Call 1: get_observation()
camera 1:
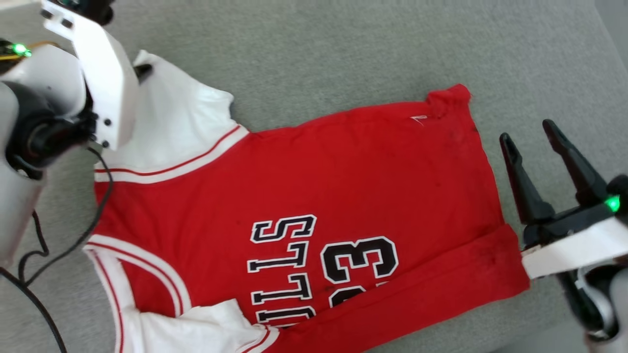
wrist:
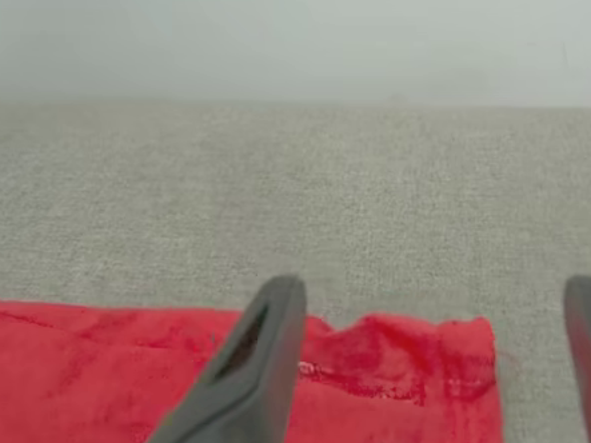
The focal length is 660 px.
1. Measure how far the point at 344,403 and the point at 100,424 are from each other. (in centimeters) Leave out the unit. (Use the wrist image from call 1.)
8.2
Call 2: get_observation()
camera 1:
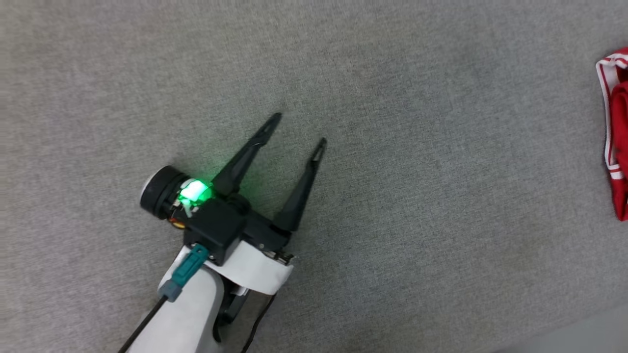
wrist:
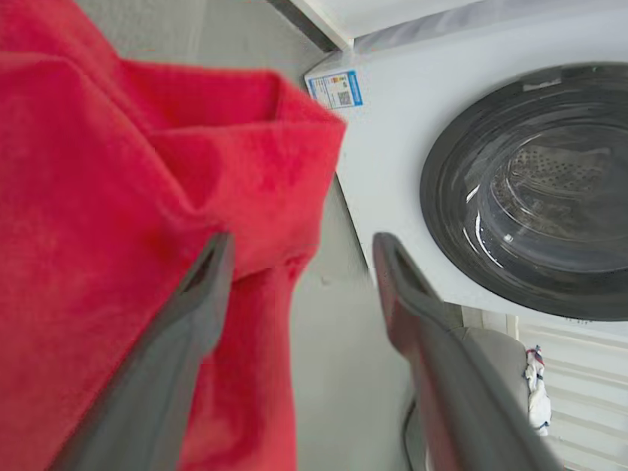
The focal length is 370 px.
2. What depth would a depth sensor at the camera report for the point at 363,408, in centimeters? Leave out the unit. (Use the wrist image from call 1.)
20.8
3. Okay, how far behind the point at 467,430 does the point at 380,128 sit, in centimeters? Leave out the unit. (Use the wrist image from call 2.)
56.9
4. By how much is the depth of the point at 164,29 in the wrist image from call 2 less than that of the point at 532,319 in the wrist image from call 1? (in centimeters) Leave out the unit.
9.3
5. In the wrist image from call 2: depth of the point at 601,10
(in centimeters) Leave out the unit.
40.6
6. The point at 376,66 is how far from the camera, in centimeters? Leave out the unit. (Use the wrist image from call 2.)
56.9
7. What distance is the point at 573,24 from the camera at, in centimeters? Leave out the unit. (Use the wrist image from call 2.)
42.4
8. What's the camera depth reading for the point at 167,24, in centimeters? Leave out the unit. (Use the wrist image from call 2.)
15.5
